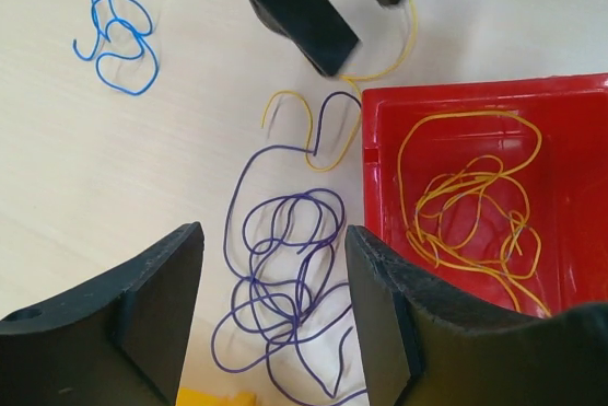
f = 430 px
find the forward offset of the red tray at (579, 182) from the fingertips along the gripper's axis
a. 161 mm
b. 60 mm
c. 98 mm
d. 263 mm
b.
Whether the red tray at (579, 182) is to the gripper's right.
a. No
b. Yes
b.
